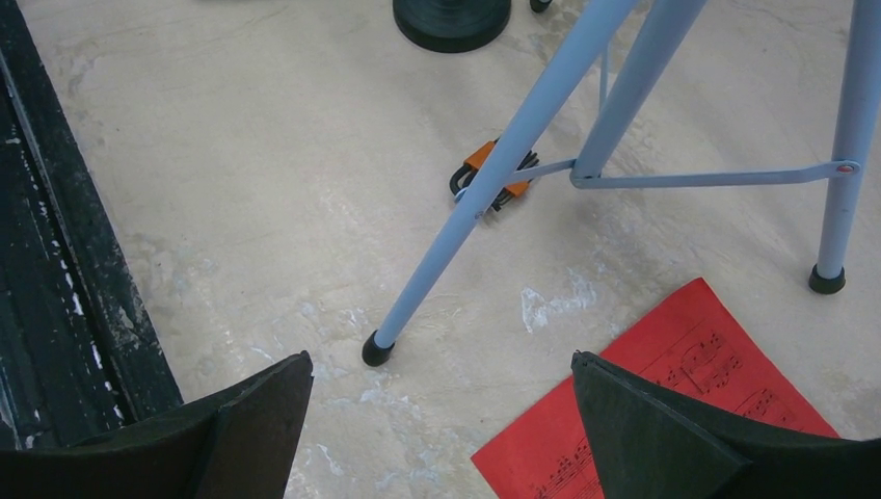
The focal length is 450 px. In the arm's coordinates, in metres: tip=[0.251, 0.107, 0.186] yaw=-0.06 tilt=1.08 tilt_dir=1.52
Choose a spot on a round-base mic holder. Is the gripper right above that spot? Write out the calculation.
Round-base mic holder: at (451, 26)
Going straight down, the gripper lands at: (447, 394)
Error right in the picture ≈ 0.006 m
Error up in the picture ≈ 0.308 m
Picture right, in the arm's axes = (cos(yaw), sin(yaw)) = (cos(-0.06), sin(-0.06)) = (0.998, -0.060)
Picture up, in the arm's axes = (-sin(yaw), cos(yaw)) = (0.060, 0.998)
Move = error right · picture right + error up · picture up = 0.006 · (0.998, -0.060) + 0.308 · (0.060, 0.998) = (0.024, 0.307) m
New position = tip + move = (0.251, 0.107) + (0.024, 0.307) = (0.275, 0.414) m
Distance to move = √(0.024² + 0.307²) = 0.308 m
Lined up (within 0.02 m)? 0.308 ≥ 0.02, so no
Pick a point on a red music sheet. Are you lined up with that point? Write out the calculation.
Red music sheet: at (687, 347)
Going straight down, the gripper lands at: (447, 394)
Error right in the picture ≈ 0.171 m
Error up in the picture ≈ 0.029 m
Picture right, in the arm's axes = (cos(yaw), sin(yaw)) = (cos(-0.06), sin(-0.06)) = (0.998, -0.060)
Picture up, in the arm's axes = (-sin(yaw), cos(yaw)) = (0.060, 0.998)
Move = error right · picture right + error up · picture up = 0.171 · (0.998, -0.060) + 0.029 · (0.060, 0.998) = (0.172, 0.019) m
New position = tip + move = (0.251, 0.107) + (0.172, 0.019) = (0.423, 0.126) m
Distance to move = √(0.172² + 0.019²) = 0.173 m
Lined up (within 0.02 m)? 0.173 ≥ 0.02, so no
